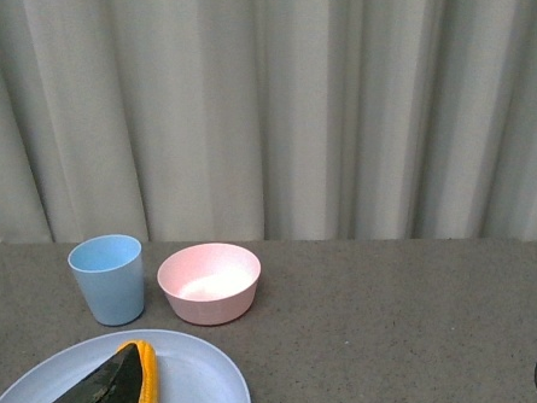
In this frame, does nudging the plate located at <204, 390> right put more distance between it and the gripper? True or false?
false
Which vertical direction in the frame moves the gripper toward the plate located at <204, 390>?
down
